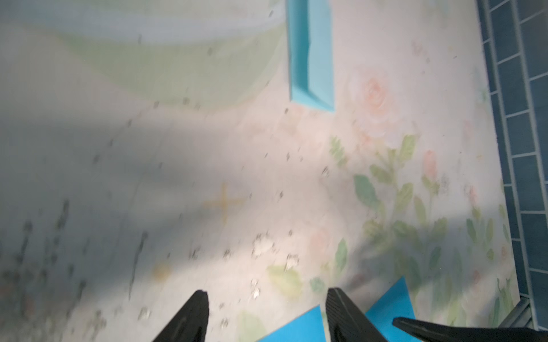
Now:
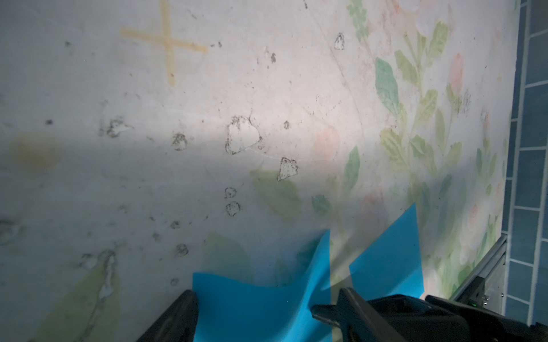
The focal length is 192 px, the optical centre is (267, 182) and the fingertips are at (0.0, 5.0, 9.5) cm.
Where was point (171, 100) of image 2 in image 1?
[223, 232]
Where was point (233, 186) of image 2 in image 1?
[256, 278]
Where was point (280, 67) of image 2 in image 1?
[285, 199]
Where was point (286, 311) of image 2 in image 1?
out of view
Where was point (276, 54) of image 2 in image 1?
[283, 192]
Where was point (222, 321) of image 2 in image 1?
out of view
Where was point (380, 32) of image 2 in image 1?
[355, 157]
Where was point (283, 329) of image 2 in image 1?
out of view
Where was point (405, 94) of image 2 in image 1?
[382, 192]
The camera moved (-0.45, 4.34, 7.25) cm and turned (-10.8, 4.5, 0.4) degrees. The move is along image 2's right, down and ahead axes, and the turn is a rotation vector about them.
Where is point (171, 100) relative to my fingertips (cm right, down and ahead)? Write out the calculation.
Same point in image 1: (223, 232)
Lens distortion: small, but non-square pixels can throw off triangulation
Depth by eye ≈ 8.6 cm
Right of the camera ≈ -4.3 cm
Down from the camera ≈ -3.5 cm
Offset = (right, down, depth) - fingertips = (-4.3, -3.5, 8.6) - (0.0, 5.0, 9.5) = (-4.3, -8.5, -0.9) cm
If I closed now, would that point be between the fingertips? no
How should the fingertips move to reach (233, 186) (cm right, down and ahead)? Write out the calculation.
Same point in image 1: (256, 278)
Lens distortion: small, but non-square pixels can throw off triangulation
Depth by eye ≈ 10.5 cm
Right of the camera = (x - centre x) · depth / focal length = (233 - 267) · 10.5 / 192 = -1.9 cm
Down from the camera = (y - centre y) · depth / focal length = (186 - 182) · 10.5 / 192 = 0.2 cm
Offset = (right, down, depth) - fingertips = (-1.9, 0.2, 10.5) - (0.0, 5.0, 9.5) = (-1.9, -4.8, 1.0) cm
If I closed now, would that point be between the fingertips? no
